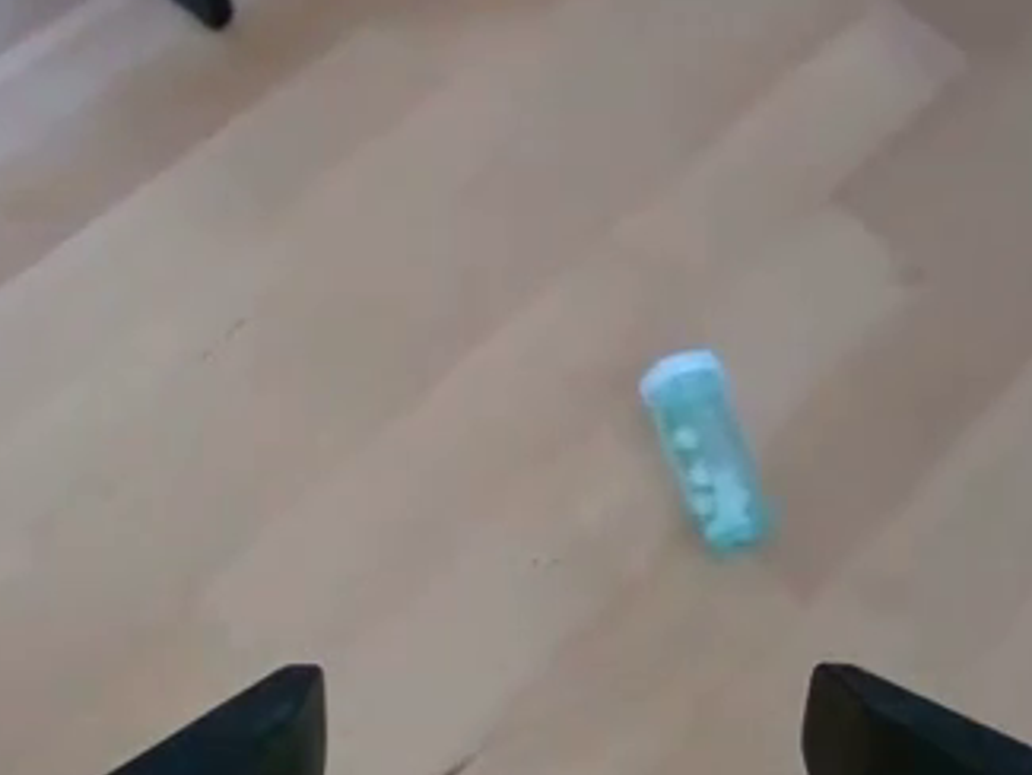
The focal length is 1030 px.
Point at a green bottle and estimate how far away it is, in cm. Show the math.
Position in the image: (703, 452)
Edge pixels: (672, 352), (738, 551)
Size in pixels = √((738 - 672)² + (551 - 352)²) = 210 px
Physical size ≈ 7.0 cm
Distance from the camera = focal length · physical size / size in pixels = 1030 · 7.0 / 210 = 34.3 cm
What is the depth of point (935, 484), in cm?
34.1
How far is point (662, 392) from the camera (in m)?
0.343
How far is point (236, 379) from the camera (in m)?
0.358
